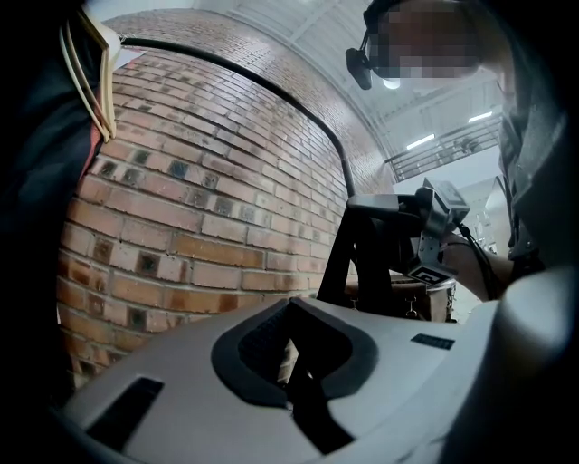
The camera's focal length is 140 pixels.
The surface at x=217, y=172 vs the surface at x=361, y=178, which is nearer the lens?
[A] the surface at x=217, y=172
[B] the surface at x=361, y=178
[A] the surface at x=217, y=172

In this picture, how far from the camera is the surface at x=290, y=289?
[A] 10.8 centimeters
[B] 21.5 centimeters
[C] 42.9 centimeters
[C] 42.9 centimeters

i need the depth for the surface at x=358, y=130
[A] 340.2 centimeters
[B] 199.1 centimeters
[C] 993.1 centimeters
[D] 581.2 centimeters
[B] 199.1 centimeters

